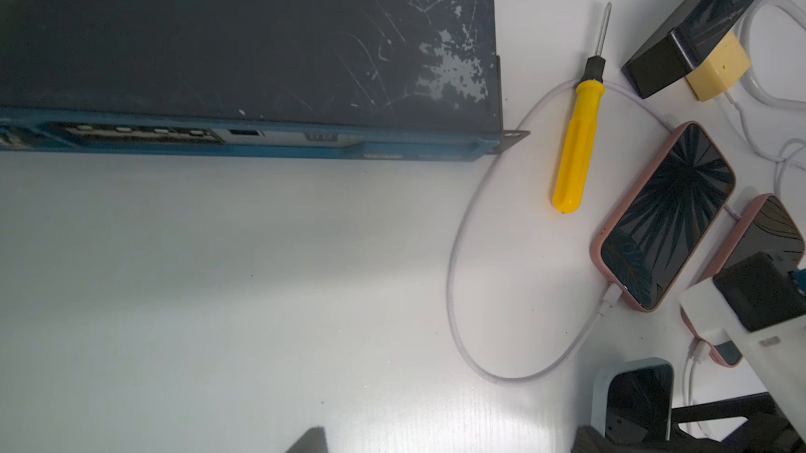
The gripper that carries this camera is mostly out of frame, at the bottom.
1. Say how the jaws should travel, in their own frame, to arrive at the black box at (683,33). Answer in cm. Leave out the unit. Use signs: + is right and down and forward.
[16.2, -12.0, 19.8]
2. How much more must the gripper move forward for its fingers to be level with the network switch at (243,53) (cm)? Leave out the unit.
10.2
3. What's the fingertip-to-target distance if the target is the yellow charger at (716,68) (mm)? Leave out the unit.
339
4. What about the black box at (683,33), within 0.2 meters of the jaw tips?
No
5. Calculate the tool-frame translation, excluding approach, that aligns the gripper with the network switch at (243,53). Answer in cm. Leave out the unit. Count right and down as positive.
[-9.2, -10.1]
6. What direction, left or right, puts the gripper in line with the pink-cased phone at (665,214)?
right
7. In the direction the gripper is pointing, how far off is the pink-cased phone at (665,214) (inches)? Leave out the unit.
7.1
